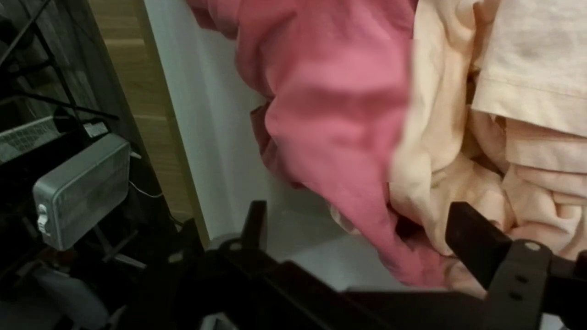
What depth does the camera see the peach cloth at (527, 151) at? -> ~18.0 cm
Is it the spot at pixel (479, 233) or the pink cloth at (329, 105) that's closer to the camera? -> the spot at pixel (479, 233)
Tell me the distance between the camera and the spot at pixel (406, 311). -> ~8.7 cm
